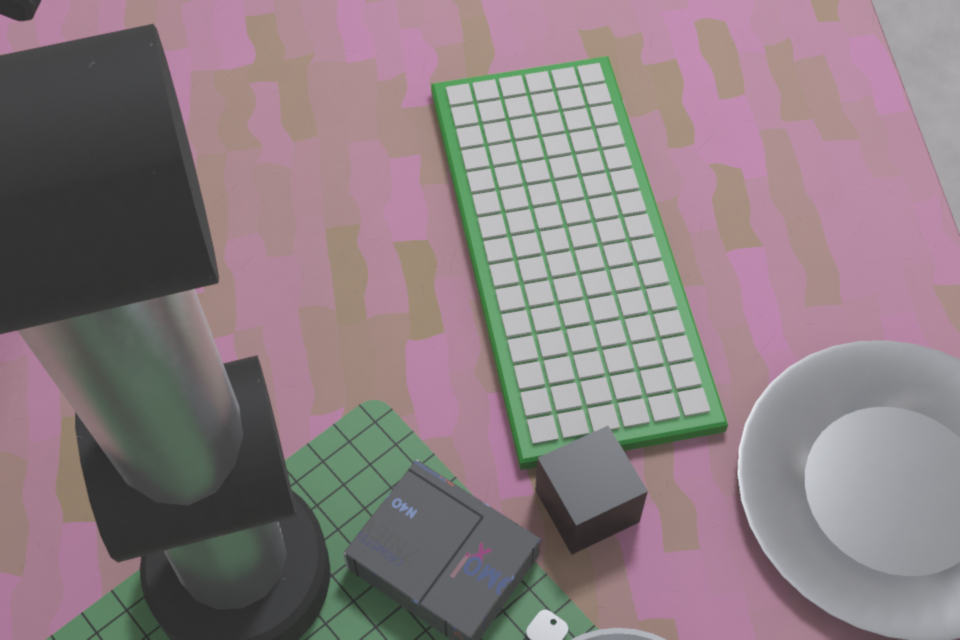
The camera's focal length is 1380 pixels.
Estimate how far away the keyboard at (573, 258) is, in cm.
92.0
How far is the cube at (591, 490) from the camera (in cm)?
84.7
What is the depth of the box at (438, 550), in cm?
79.5
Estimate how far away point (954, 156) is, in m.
1.76
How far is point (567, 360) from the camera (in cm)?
86.1
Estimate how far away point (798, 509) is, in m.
0.82
